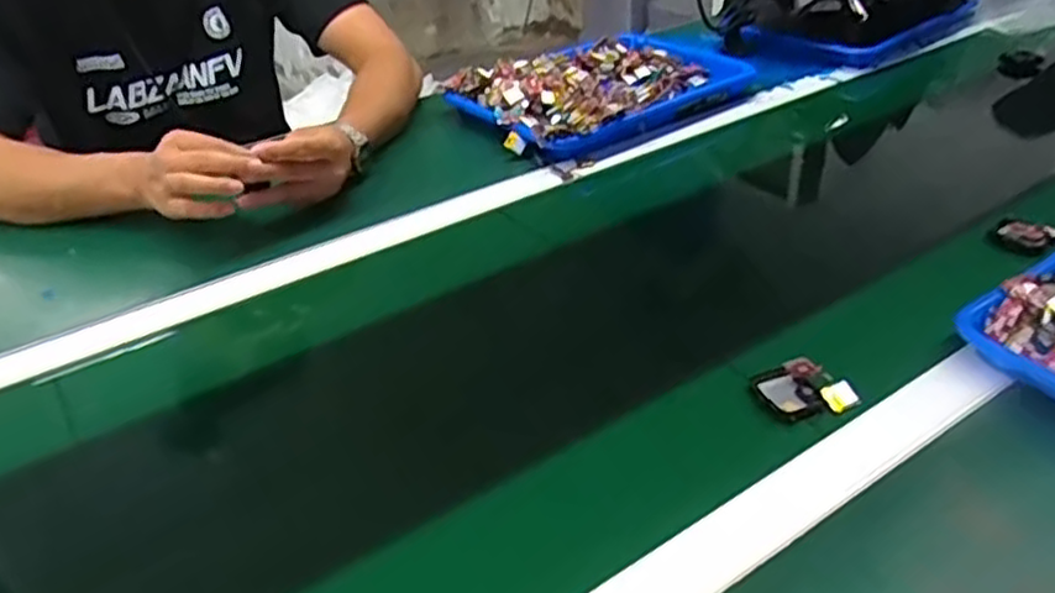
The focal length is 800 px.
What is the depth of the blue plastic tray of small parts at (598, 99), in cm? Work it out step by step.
Opposite edges: (479, 121), (749, 63)
Actual size ≈ 34.0 cm
Size in the image = √((749 − 479)² + (121 − 63)²) = 276 px
Distance = focal length × actual size ÷ size in the image = 800 × 34.0 ÷ 276 = 98.6 cm
